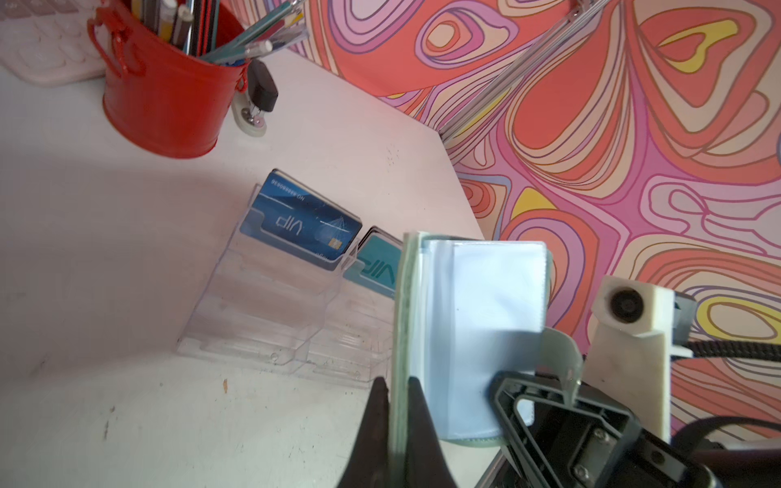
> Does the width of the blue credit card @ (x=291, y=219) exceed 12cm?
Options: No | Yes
No
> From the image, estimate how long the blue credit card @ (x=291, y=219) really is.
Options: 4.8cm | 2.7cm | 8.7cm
8.7cm
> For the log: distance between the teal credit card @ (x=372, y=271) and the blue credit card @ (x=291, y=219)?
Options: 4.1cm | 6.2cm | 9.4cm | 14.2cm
9.4cm
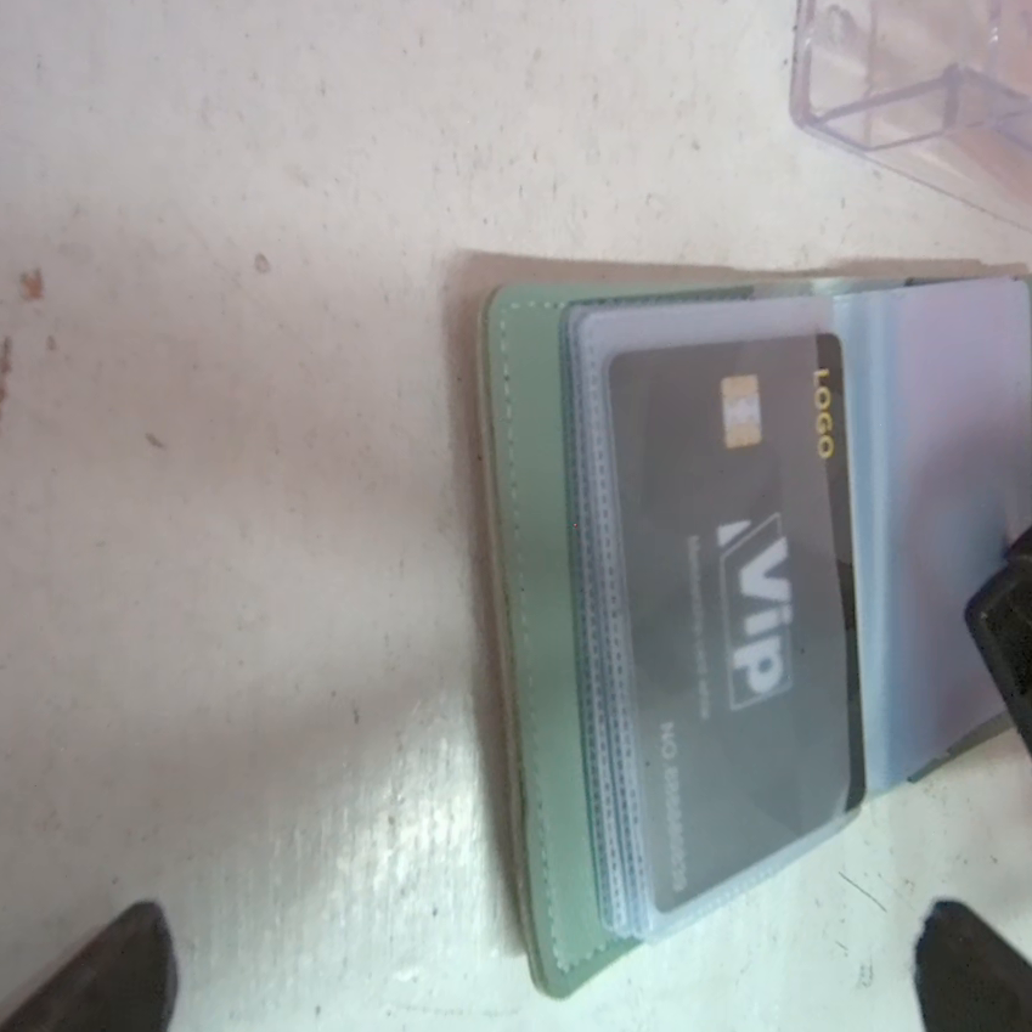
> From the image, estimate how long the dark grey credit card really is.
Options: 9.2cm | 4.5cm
9.2cm
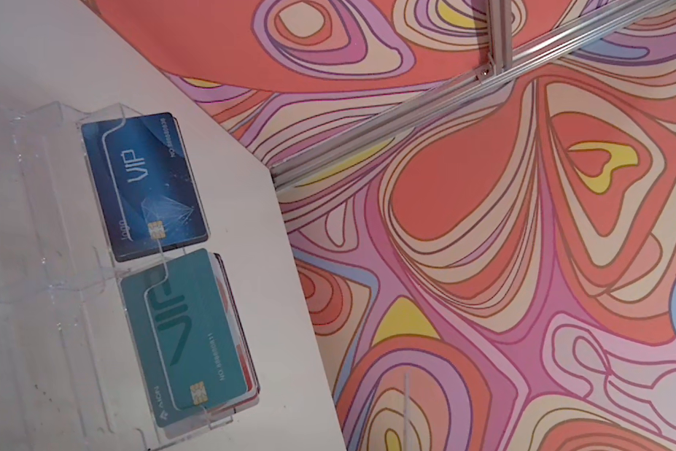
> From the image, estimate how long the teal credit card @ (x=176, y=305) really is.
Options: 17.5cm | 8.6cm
8.6cm
